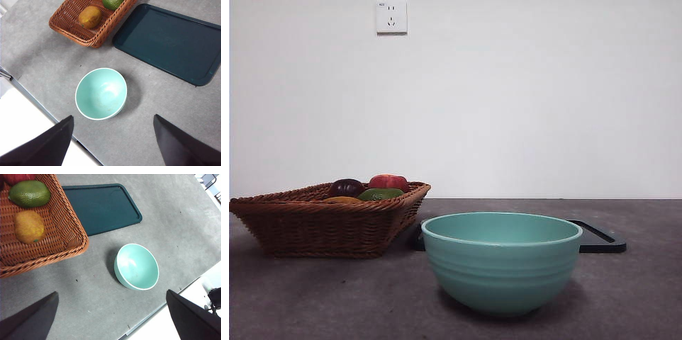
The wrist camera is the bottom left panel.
lateral correction for the basket at (58, 248) = left
gripper tip distance to the golden fruit at (29, 227) (meters) = 0.250
